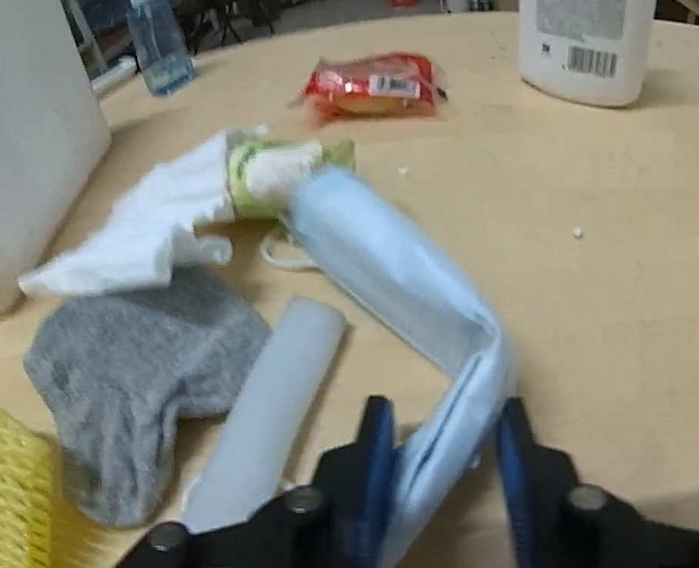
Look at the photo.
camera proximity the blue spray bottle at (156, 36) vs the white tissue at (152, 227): white tissue
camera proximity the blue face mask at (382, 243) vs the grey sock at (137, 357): blue face mask
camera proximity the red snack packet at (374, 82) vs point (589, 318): point (589, 318)
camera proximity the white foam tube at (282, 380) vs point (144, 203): white foam tube at (282, 380)
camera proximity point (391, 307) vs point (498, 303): point (391, 307)
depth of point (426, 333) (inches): 5.1
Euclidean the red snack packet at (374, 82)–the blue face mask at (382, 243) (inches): 6.3
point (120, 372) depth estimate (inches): 5.8
